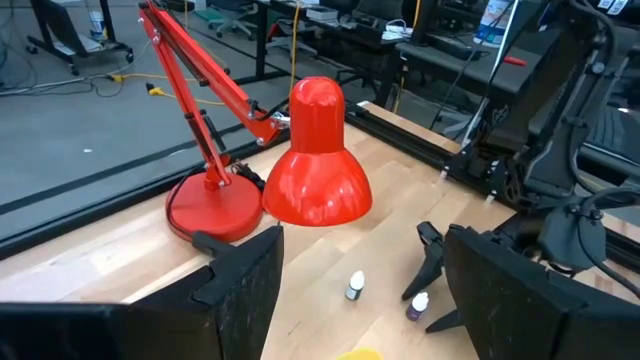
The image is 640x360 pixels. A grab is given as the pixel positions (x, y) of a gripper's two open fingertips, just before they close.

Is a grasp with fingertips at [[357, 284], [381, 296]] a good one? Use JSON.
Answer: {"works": false, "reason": "finger_hits_object"}

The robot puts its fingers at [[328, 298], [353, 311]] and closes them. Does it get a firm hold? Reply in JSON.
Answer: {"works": false, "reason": "misses"}

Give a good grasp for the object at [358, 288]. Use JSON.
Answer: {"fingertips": [[340, 284], [367, 296]]}

